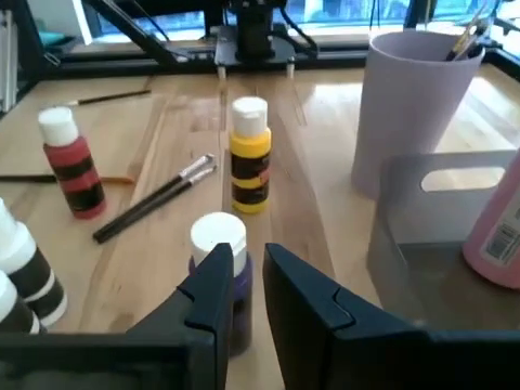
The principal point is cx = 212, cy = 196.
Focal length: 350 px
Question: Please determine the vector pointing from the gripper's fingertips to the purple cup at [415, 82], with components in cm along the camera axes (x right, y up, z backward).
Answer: (12.3, 9.4, -12.7)

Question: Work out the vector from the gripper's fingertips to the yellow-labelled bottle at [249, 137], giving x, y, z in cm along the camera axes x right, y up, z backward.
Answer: (1.2, 6.2, -15.6)

